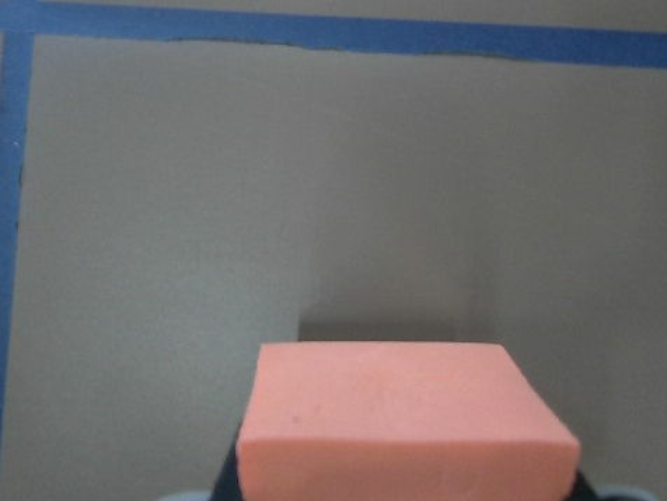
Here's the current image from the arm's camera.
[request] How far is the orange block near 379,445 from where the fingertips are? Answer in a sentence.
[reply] The Euclidean distance from the gripper fingertips to the orange block near 379,445 is 48 mm.
